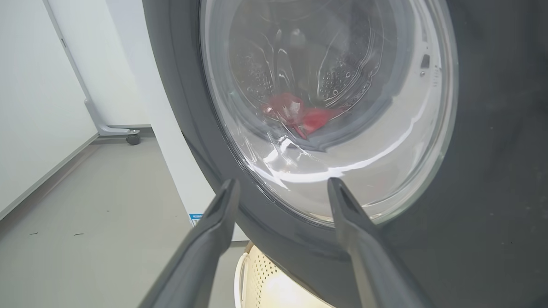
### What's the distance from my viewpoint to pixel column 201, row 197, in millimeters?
504 millimeters.

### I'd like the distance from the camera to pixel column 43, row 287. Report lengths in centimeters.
52 centimeters.

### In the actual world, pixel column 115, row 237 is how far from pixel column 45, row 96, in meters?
0.67 meters.

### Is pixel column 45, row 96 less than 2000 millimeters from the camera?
Yes.

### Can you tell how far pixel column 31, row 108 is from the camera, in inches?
31 inches.

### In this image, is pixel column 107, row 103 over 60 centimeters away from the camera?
Yes.

